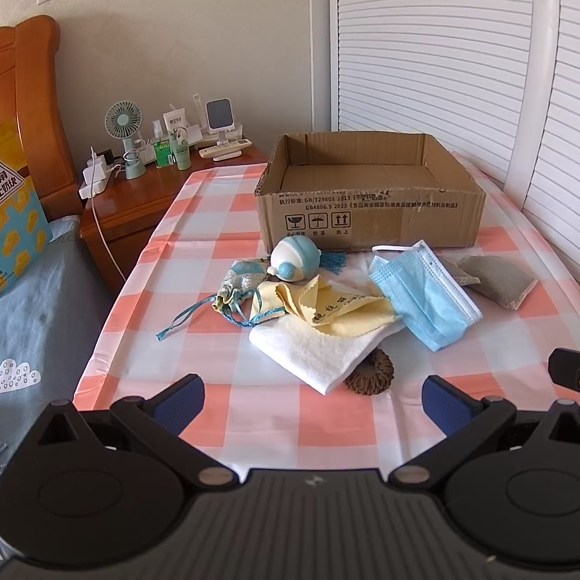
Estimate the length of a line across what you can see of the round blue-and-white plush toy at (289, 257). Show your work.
Actual size ≈ 5.0 cm
Edges: (271, 254), (319, 263)
Apparent size = √((319 - 271)² + (263 - 254)²) = 49 px
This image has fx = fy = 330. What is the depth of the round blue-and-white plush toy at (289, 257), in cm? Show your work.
Depth = focal length · actual size / apparent size = 330 · 5.0 / 49 = 33.7 cm
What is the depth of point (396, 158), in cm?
53.5
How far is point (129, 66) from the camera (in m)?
0.691
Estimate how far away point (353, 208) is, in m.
0.339
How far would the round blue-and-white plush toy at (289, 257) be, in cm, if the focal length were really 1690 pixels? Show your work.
Depth = focal length · actual size / apparent size = 1690 · 5.0 / 49 = 172.4 cm
